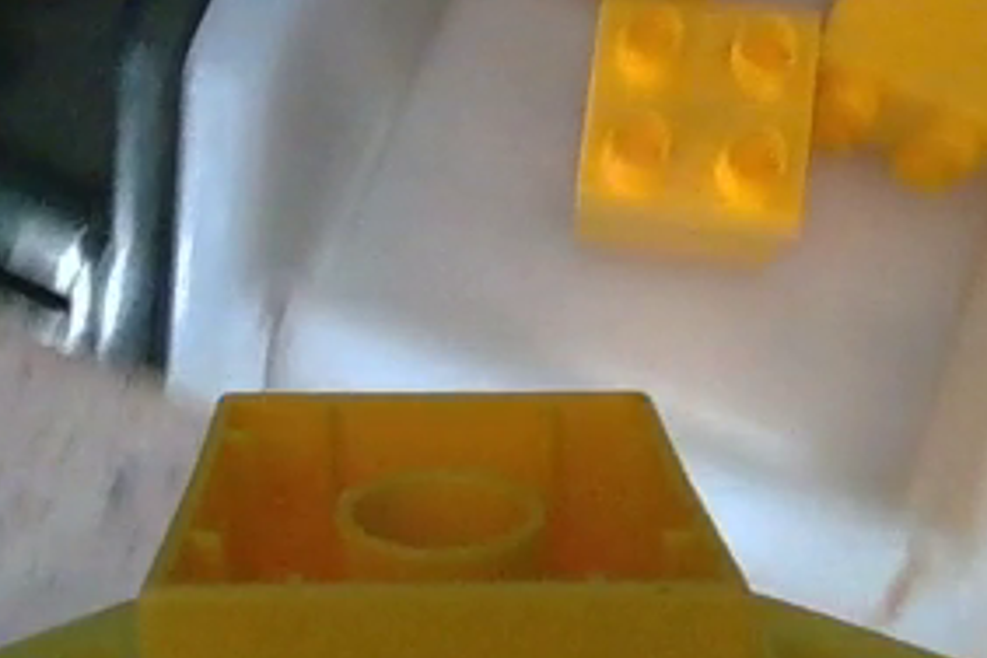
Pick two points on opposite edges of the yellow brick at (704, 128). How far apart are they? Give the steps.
Real size ~ 3.2 cm
Endpoints: (585, 115), (808, 141)
Size in the image = sqrt((808 - 585)**2 + (141 - 115)**2) = 225 px
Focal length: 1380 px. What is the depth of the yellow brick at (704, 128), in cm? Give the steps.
Depth = focal length * real size / size in the image = 1380 * 3.2 / 225 = 19.6 cm
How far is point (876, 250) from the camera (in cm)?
22.6
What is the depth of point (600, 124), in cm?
19.5
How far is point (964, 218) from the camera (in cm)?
22.5
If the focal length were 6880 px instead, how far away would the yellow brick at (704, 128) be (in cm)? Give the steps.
Depth = focal length * real size / size in the image = 6880 * 3.2 / 225 = 97.8 cm
